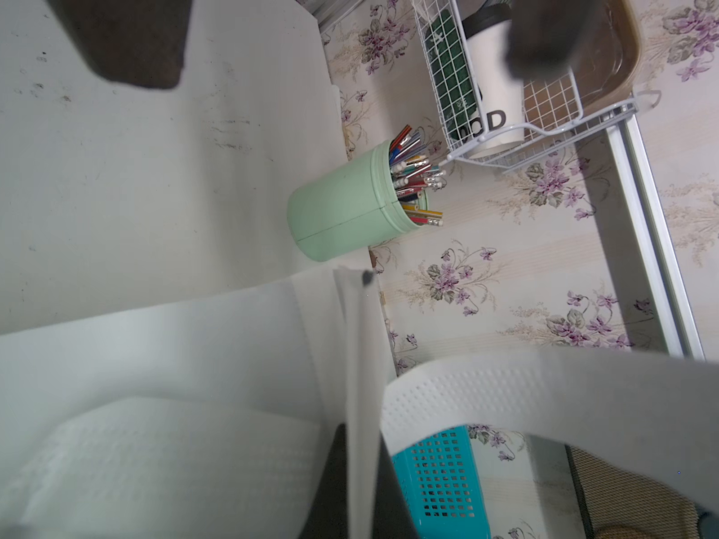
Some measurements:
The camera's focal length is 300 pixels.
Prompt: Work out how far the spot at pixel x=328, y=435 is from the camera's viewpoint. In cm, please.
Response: Approximately 11.5 centimeters

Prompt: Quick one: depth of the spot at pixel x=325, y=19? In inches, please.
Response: Approximately 23.2 inches

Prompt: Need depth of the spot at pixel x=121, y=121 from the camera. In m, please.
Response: Approximately 0.252 meters

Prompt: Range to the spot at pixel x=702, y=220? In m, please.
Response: Approximately 0.376 meters

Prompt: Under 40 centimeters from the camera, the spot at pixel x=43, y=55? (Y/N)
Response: Y

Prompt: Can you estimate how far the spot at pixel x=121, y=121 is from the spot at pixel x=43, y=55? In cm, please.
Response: Approximately 5.6 centimeters

